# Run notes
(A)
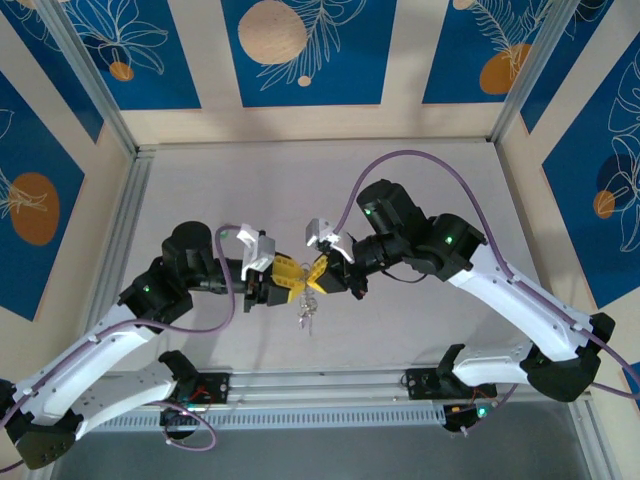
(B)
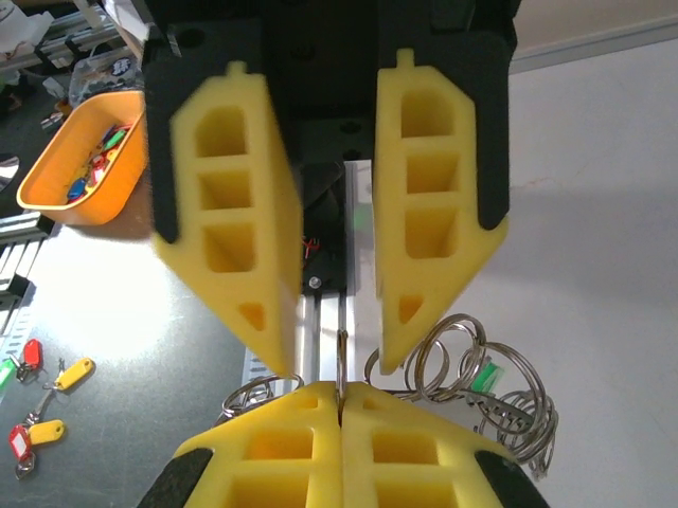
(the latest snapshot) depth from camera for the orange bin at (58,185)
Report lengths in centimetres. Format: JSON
{"estimate_cm": 68}
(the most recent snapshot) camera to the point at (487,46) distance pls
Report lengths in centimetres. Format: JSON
{"estimate_cm": 8}
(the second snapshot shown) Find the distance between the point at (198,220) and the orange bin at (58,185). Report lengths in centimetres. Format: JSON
{"estimate_cm": 74}
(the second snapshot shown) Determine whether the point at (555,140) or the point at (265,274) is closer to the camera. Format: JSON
{"estimate": "point at (265,274)"}
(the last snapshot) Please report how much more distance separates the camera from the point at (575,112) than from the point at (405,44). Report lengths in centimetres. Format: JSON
{"estimate_cm": 43}
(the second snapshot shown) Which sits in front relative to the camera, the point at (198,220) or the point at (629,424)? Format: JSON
{"estimate": "point at (198,220)"}
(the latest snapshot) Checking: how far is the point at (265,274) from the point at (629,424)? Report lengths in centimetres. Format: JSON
{"estimate_cm": 39}
